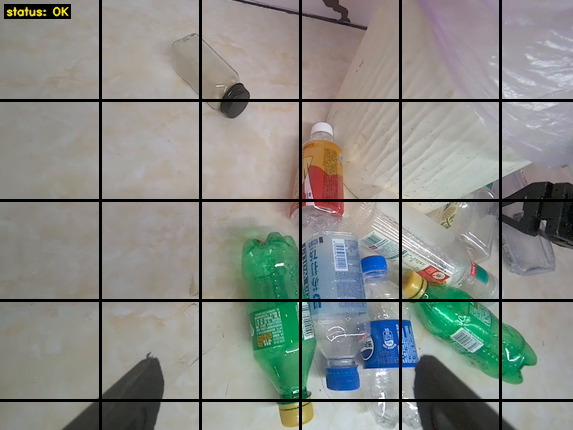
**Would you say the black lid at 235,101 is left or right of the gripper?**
Left

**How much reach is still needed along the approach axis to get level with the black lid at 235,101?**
321 millimeters

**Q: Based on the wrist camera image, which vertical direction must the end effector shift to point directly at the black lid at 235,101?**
Up

